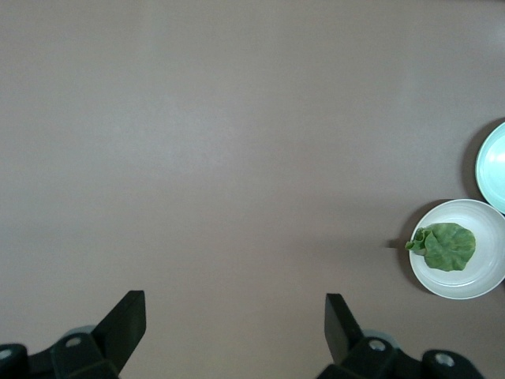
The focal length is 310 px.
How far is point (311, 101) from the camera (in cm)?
60.1
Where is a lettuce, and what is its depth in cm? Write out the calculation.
Location: (443, 246)
Endpoints: (422, 228), (466, 262)
Size in pixels = sqrt((466 - 422)^2 + (262 - 228)^2) = 56 px
Physical size ≈ 11.0 cm
Distance = focal length * physical size / size in pixels = 310 * 11.0 / 56 = 60.9 cm
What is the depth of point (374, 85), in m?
0.592
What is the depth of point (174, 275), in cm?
64.5
